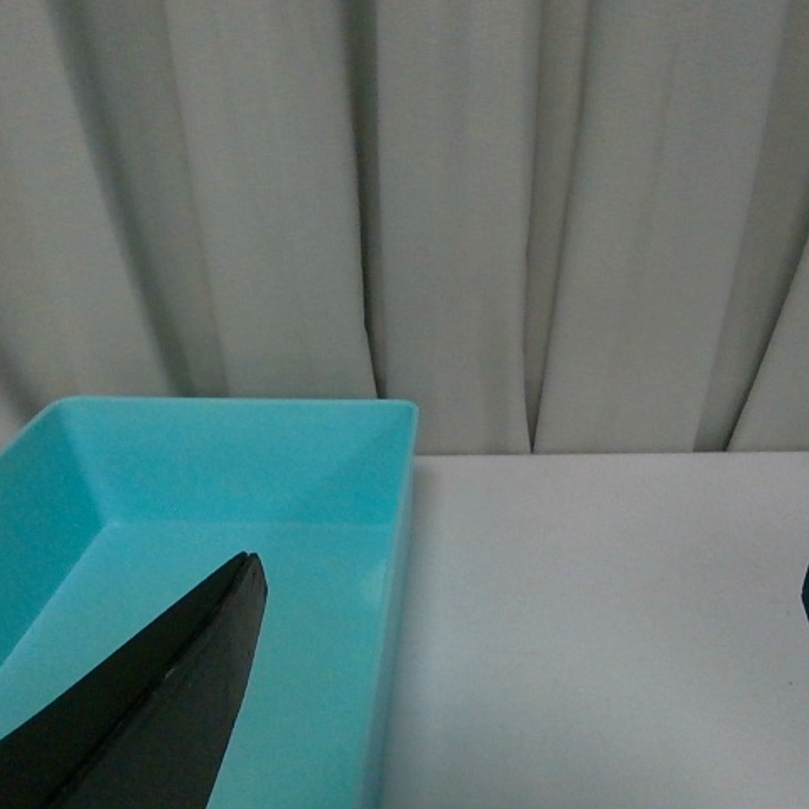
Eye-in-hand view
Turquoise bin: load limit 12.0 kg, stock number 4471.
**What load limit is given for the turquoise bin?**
The turquoise bin's load limit is 12.0 kg.

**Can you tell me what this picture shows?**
It shows an open, empty turquoise plastic bin on a white surface in front of a grey curtain, with dark gripper fingers reaching in from the edges.

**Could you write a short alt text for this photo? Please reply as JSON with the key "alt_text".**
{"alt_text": "An empty turquoise bin on a white table in front of a pale grey curtain, with dark gripper fingers at the edges"}

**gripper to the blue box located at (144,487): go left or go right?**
Left

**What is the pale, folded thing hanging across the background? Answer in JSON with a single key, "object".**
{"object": "curtain"}

